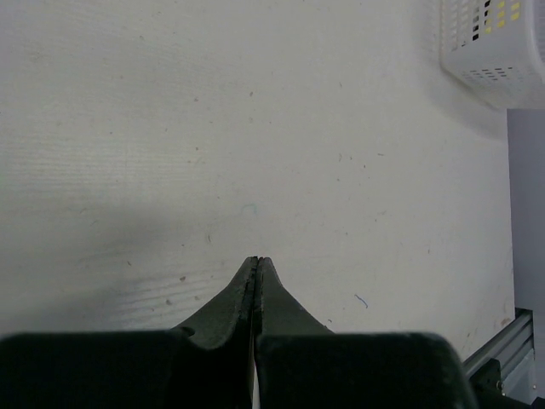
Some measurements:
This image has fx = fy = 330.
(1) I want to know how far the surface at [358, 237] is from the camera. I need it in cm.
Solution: 30.7 centimetres
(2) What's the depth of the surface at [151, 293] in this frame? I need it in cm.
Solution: 18.8 centimetres
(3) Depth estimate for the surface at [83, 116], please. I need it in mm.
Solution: 169 millimetres
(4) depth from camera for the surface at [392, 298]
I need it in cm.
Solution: 34.2 centimetres
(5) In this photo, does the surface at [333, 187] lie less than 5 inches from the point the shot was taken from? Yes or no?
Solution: no
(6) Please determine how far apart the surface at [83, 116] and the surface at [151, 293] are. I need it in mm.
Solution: 102 millimetres
